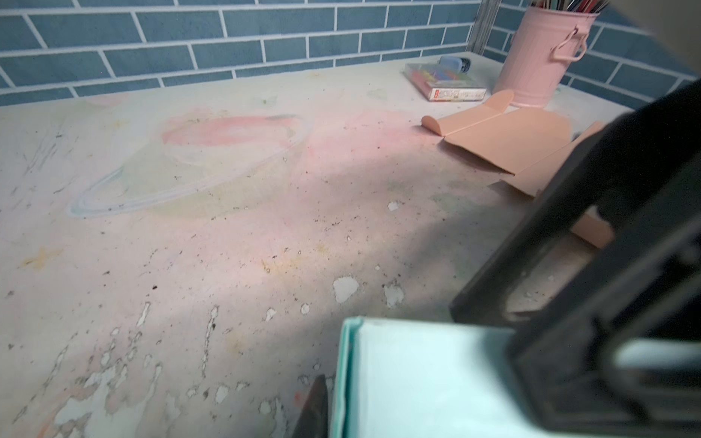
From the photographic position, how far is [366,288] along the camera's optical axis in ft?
0.606

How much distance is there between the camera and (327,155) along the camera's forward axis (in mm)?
311

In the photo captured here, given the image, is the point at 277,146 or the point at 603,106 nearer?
the point at 277,146

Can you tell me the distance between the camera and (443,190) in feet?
0.905

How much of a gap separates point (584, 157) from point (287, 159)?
267 mm

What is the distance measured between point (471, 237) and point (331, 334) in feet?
0.487

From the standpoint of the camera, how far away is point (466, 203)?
0.263 metres

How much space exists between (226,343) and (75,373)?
0.083 meters

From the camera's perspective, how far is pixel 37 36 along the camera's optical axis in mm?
363

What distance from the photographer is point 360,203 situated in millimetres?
253

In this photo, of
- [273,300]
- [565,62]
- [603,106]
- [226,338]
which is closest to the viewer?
[226,338]

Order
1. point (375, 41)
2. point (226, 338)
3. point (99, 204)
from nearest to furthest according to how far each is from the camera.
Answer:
1. point (226, 338)
2. point (99, 204)
3. point (375, 41)

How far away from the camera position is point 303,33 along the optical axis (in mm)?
531

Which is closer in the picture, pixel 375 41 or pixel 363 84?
pixel 363 84

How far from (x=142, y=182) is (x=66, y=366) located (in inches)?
6.81

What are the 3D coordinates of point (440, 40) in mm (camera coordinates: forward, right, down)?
(708, 234, -433)

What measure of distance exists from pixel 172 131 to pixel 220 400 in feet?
1.079

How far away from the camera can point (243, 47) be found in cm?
49.4

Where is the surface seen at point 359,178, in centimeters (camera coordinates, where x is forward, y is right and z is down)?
(28.2, 0.9, -4.0)

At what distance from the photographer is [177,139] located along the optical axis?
318mm

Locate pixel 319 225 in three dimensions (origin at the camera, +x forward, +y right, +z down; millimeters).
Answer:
(227, -29, 7)

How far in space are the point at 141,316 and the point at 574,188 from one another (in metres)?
0.232

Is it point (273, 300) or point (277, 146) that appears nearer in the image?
point (273, 300)
